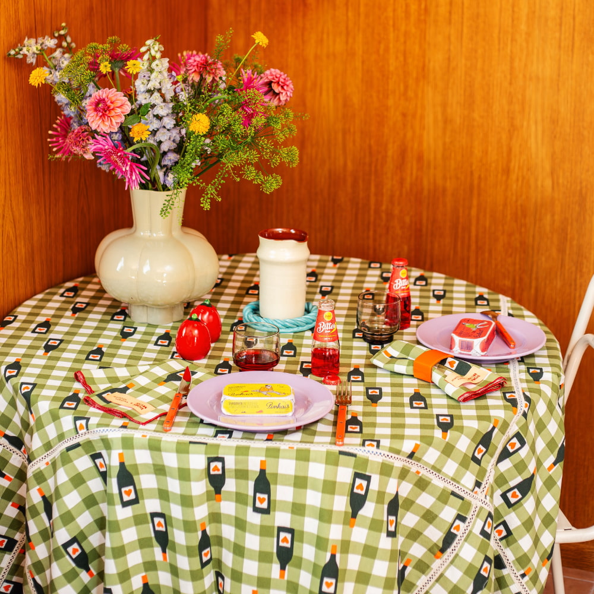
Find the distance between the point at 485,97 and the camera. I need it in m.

That's 2.675m.

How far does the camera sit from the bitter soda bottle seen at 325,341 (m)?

It's about 1.908m away.

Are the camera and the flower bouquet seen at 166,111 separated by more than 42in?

yes

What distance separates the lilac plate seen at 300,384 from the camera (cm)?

Depth: 182.3cm.

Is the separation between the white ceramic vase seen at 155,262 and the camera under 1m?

no

